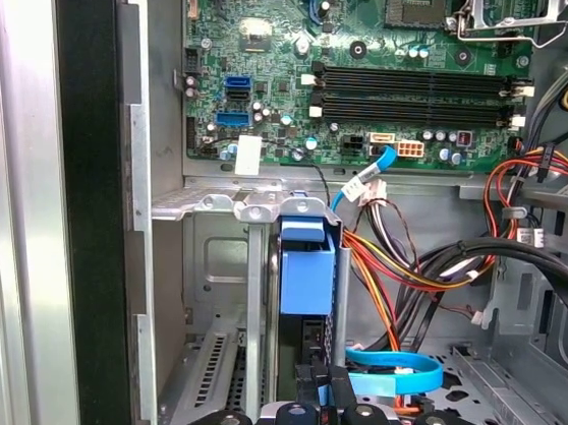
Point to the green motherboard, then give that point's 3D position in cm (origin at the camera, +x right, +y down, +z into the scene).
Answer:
(357,70), at (5.1, -9.8, 27.9)

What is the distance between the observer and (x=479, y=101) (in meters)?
0.284

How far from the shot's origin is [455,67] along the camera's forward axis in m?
0.284

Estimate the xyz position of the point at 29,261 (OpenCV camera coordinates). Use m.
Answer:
(-0.090, 0.017, 0.143)

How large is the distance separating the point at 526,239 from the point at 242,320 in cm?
21.7

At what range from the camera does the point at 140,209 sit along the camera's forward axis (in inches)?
5.73

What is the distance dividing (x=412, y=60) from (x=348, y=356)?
20.4cm

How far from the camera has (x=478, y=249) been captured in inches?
10.04

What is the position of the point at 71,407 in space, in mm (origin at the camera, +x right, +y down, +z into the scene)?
(-81, 74, 151)

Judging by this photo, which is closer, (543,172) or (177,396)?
(177,396)

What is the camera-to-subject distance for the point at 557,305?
307 mm

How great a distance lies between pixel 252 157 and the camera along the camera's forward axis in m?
0.233

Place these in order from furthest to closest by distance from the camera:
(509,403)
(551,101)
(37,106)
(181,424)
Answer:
(551,101) → (509,403) → (181,424) → (37,106)

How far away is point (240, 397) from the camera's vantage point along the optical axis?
23.2 centimetres

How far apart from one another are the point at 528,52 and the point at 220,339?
0.306m

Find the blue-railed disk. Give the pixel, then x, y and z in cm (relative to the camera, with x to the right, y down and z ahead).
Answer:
(307, 275), at (1.0, 2.5, 16.0)

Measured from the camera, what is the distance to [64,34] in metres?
0.132

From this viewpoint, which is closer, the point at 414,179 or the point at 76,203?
the point at 76,203

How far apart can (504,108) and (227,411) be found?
0.891ft
